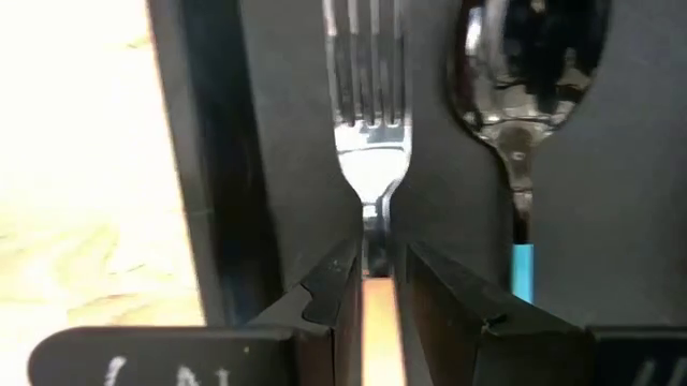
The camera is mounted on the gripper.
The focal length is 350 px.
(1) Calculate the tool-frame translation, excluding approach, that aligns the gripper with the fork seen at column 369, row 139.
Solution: left by 0.3 cm, up by 3.4 cm
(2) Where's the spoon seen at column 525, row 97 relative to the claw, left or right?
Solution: right
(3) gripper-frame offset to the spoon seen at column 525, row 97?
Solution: right by 4.3 cm, up by 4.8 cm, forward by 1.1 cm
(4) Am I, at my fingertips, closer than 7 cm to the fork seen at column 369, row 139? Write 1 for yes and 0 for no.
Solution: 1
